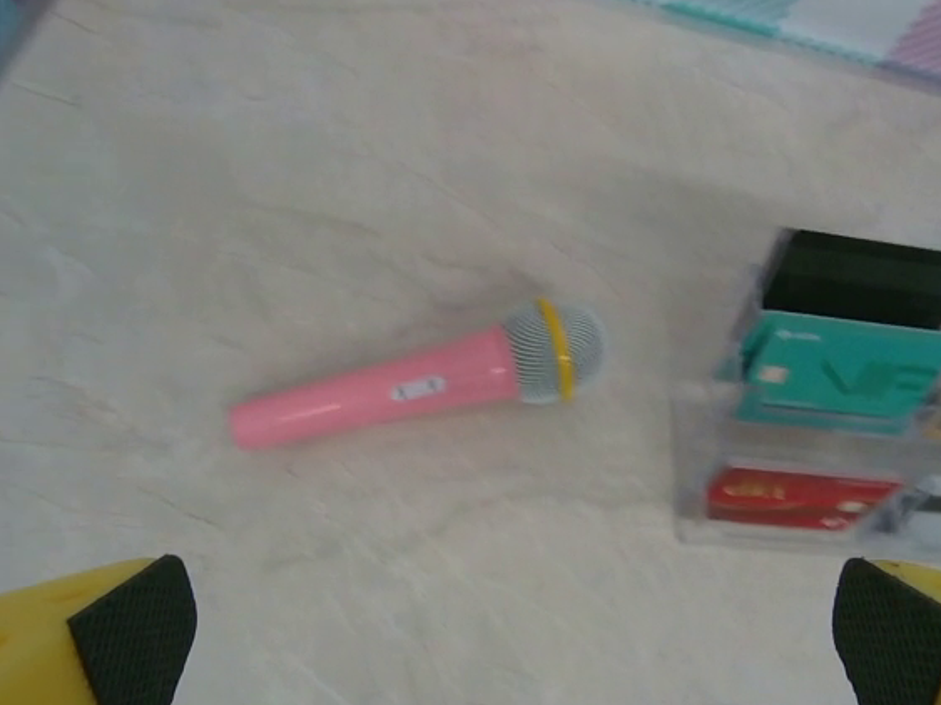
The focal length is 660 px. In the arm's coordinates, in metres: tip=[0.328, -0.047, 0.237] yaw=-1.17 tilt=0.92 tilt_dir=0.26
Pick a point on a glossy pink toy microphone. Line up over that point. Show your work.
Glossy pink toy microphone: at (420, 386)
Spot straight below the gripper: (424, 642)
Gap right in the image ≈ -0.009 m
Gap up in the image ≈ 0.107 m
Image right, in the arm's axes = (cos(yaw), sin(yaw)) = (cos(-1.17), sin(-1.17)) = (0.390, -0.921)
Image up, in the arm's axes = (-sin(yaw), cos(yaw)) = (0.921, 0.390)
Move = gap right × image right + gap up × image up = -0.009 × (0.390, -0.921) + 0.107 × (0.921, 0.390) = (0.095, 0.050) m
Target = tip + move = (0.328, -0.047) + (0.095, 0.050) = (0.423, 0.003) m
Distance to move = √(0.095² + 0.050²) = 0.107 m
Already lined up (within 0.02 m)? 0.107 ≥ 0.02, so no
